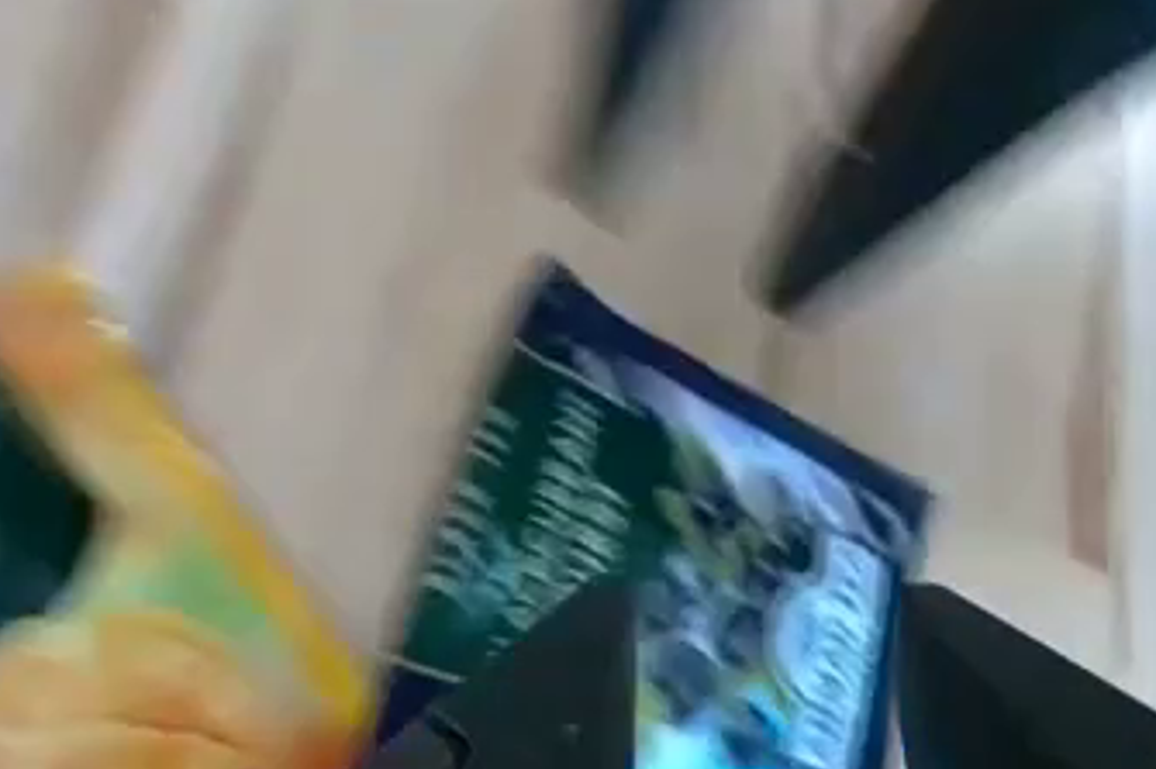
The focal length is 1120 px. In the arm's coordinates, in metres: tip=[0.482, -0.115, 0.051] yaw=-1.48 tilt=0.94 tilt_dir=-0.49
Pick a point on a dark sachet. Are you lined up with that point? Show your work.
Dark sachet: pixel (647, 474)
Where the gripper would land if lowered straight down: (601, 689)
Gap right in the image ≈ 0.004 m
Gap up in the image ≈ 0.027 m
Image right, in the arm's axes = (cos(yaw), sin(yaw)) = (cos(-1.48), sin(-1.48)) = (0.091, -0.996)
Image up, in the arm's axes = (-sin(yaw), cos(yaw)) = (0.996, 0.091)
Move = gap right × image right + gap up × image up = 0.004 × (0.091, -0.996) + 0.027 × (0.996, 0.091) = (0.027, -0.002) m
Goal = tip + move = (0.482, -0.115) + (0.027, -0.002) = (0.509, -0.117) m
Length of the move = √(0.027² + (-0.002)²) = 0.027 m
Lined up (within 0.02 m)? 0.027 ≥ 0.02, so no
